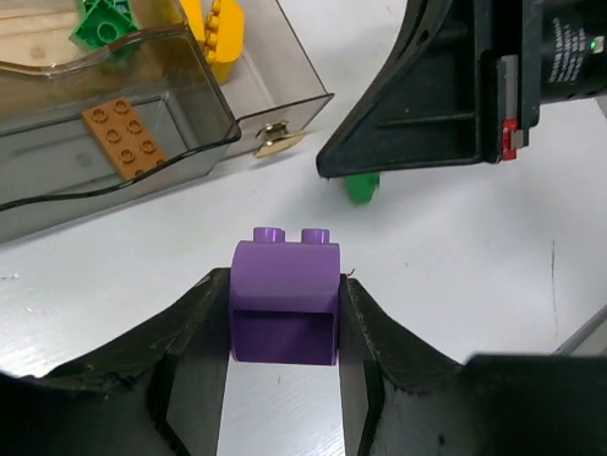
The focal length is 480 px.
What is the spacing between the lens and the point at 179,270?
31.7cm

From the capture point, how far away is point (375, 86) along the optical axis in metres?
0.241

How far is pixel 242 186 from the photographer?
0.356 metres

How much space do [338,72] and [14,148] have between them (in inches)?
10.50

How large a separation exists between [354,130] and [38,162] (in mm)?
200

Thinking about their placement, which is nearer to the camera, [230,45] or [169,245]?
[169,245]

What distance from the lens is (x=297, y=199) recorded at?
0.373 metres

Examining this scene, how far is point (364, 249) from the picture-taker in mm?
385

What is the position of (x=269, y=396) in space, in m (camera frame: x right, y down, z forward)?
(-0.022, 0.111, 0.316)

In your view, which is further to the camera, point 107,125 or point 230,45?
point 230,45

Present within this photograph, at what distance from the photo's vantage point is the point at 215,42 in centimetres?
34.6

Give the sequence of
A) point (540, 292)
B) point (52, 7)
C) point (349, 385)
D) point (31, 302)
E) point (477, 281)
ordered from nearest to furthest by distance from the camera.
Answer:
point (349, 385) < point (31, 302) < point (52, 7) < point (477, 281) < point (540, 292)

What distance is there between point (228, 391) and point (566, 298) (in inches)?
13.84

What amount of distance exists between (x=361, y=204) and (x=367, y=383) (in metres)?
0.320

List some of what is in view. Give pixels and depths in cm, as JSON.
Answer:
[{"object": "orange-brown brick", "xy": [126, 135], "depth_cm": 31.7}]

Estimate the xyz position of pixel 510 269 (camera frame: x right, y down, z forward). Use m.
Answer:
(0.195, 0.039, 0.451)

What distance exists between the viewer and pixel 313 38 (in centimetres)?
43.3

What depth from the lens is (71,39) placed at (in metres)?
0.314
